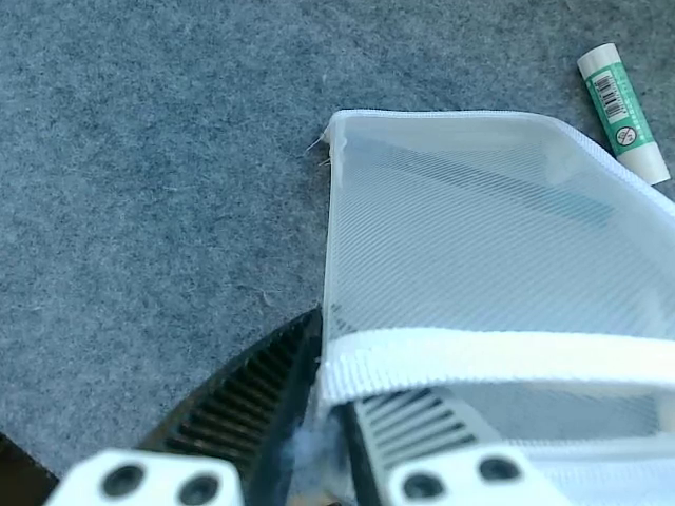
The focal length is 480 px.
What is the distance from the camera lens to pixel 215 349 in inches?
10.31

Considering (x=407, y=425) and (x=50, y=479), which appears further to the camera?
(x=50, y=479)

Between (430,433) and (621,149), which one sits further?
(621,149)

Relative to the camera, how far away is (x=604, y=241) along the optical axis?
25.9cm

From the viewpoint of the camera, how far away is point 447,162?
27.3cm

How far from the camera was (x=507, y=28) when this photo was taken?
290 millimetres

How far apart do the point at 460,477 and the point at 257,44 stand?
27.6 cm

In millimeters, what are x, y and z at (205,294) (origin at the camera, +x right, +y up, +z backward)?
(-72, -21, -266)

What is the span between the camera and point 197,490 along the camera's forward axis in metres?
0.072

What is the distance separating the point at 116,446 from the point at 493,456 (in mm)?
242

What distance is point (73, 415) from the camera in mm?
258

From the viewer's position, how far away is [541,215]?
266 millimetres

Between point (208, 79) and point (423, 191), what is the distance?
5.62 inches

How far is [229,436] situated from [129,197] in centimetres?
22.2

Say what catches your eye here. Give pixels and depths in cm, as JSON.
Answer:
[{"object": "pouch", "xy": [475, 242], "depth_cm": 25.9}]

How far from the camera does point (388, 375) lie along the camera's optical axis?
9.7 cm

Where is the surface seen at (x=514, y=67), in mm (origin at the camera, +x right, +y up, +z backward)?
(107, 113, -286)
